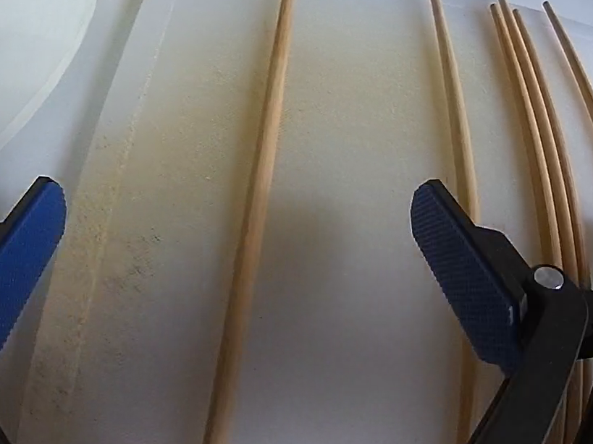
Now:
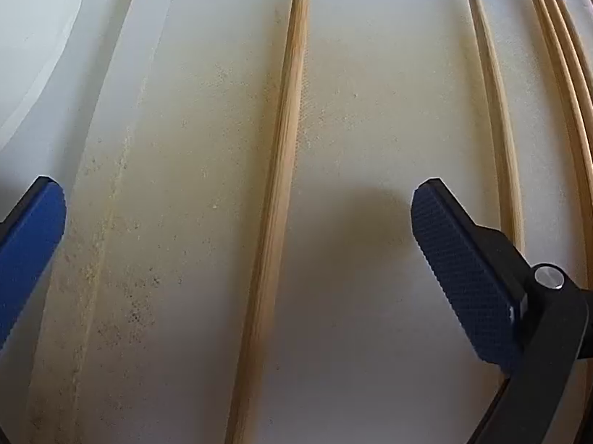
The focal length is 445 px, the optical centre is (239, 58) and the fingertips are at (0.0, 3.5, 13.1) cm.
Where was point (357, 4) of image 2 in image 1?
[334, 18]
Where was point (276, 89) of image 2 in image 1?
[263, 85]
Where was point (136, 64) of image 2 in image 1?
[141, 63]
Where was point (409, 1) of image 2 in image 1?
[380, 17]
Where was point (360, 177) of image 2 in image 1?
[333, 164]
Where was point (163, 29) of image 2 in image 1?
[166, 34]
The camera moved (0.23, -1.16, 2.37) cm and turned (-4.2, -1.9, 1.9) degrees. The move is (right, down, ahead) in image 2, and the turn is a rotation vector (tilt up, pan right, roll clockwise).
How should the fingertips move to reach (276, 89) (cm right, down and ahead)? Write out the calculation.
Match in image 1: (263, 85)
Lens distortion: small
With the camera's turn undone = (263, 85) rotated by (4.2, 1.9, -1.9) degrees = (278, 51)
Parallax in y = 51 - 89 = -38 px
Pixels from centre = 51 - 58 = -7 px
Depth = (focal length * move down - pixels from centre * move ahead) / parallax = (445 * (-1.16) - (-7) * 2.37) / (-38) = (-516.2 - (-16.59)) / (-38) = -499.61 / (-38) = 13.1 cm
Right of the camera = (x - centre x) * depth / focal length = (276 - 239) * 13.1 / 445 = 1.1 cm
Down from the camera = (y - centre y) * depth / focal length = (89 - 58) * 13.1 / 445 = 0.9 cm
From the fingertips = (right, down, depth) - fingertips = (1.1, 0.9, 13.1) - (0.0, 3.5, 13.1) = (1.1, -2.6, 0.0) cm
Would the fingertips close on that exact spot? no
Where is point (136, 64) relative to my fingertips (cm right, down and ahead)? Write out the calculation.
Match in image 1: (141, 63)
Lens distortion: small
With the camera's turn undone = (141, 63) rotated by (4.2, 1.9, -1.9) degrees = (156, 33)
Parallax in y = 33 - 64 = -31 px
Pixels from centre = 33 - 58 = -25 px
Depth = (focal length * move down - pixels from centre * move ahead) / parallax = (445 * (-1.16) - (-25) * 2.37) / (-31) = (-516.2 - (-59.25)) / (-31) = -456.95 / (-31) = 14.7 cm
Right of the camera = (x - centre x) * depth / focal length = (136 - 239) * 14.7 / 445 = -3.4 cm
Down from the camera = (y - centre y) * depth / focal length = (64 - 58) * 14.7 / 445 = 0.2 cm
From the fingertips = (right, down, depth) - fingertips = (-3.4, 0.2, 14.7) - (0.0, 3.5, 13.1) = (-3.4, -3.3, 1.6) cm
Would the fingertips close on that exact spot? no
